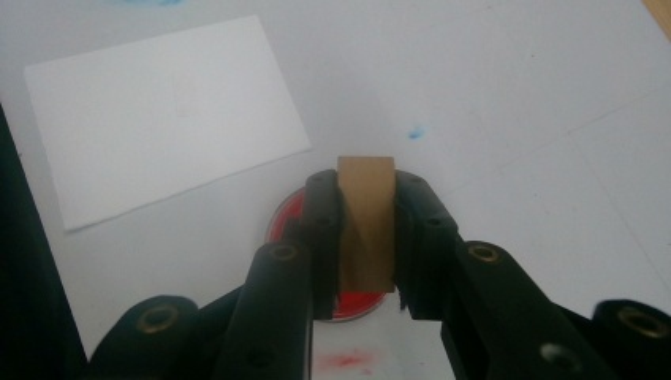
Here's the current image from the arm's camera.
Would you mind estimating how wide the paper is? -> 14.3cm.
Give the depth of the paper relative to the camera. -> 21.1cm.
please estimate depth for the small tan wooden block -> 9.4cm.
